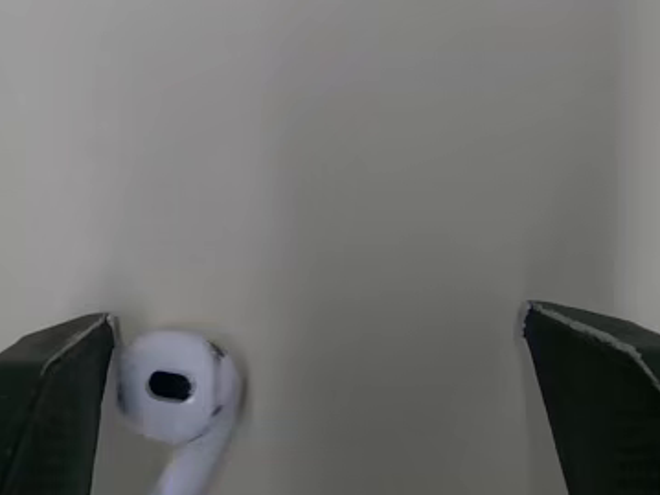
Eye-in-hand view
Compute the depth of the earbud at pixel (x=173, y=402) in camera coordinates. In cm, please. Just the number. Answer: 9.6
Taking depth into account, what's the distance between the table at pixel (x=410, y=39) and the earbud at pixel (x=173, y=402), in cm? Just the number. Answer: 5.8
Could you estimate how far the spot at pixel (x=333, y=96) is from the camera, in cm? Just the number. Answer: 9.8
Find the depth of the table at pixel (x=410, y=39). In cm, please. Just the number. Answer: 9.8
